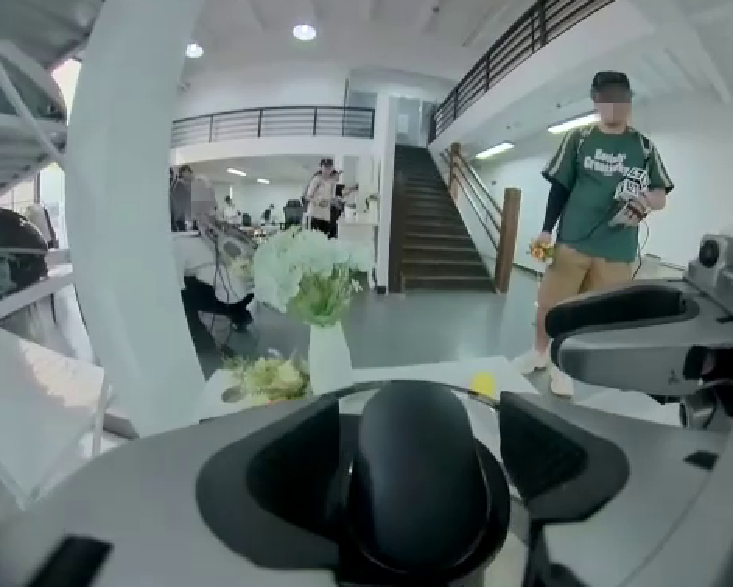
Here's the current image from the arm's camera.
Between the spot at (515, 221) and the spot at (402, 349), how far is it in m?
Estimated: 2.00 m.

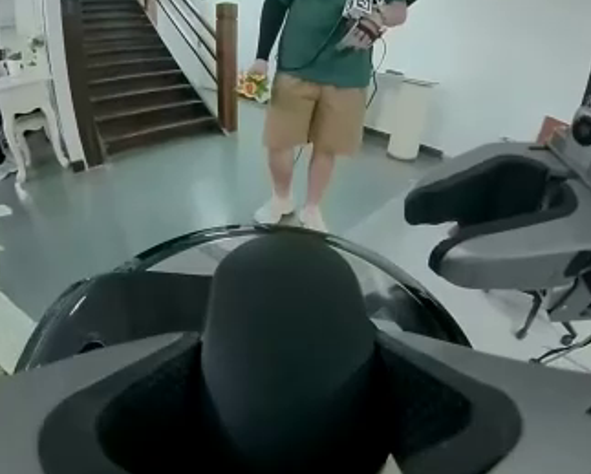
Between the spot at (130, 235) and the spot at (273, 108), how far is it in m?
Estimated: 1.02 m.

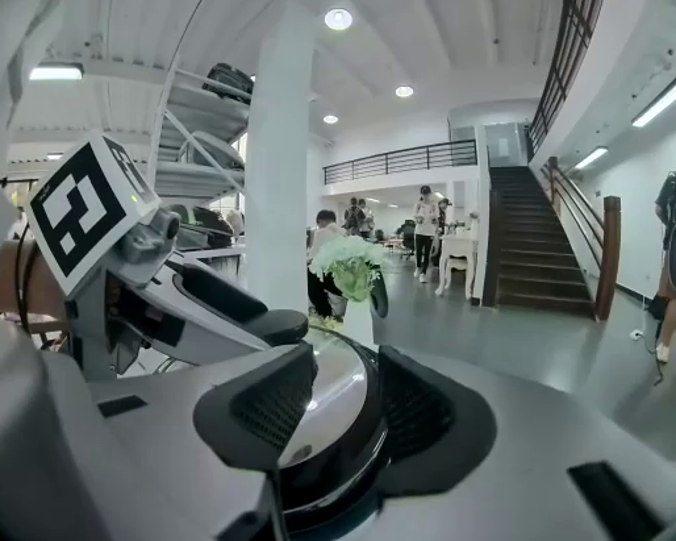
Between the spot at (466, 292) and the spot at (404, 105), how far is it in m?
Estimated: 6.38 m.

